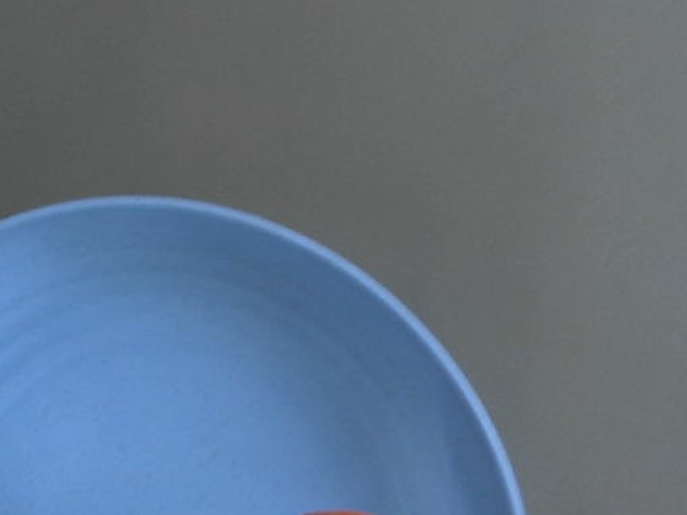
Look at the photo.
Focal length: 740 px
Q1. Could you estimate how far the spot at pixel (x=598, y=422) is from the camera, in centimetres?
A1. 23.4

Q2. Let me know the depth of the spot at pixel (x=322, y=433). (in centimetres)
A2. 23.4

Q3. From where this photo was taken, how far away is the spot at pixel (x=166, y=21), in centimetres?
A3. 24.0

Q4. How distant is the spot at pixel (x=598, y=422) from the spot at pixel (x=681, y=97), in centimetres?
A4. 10.3

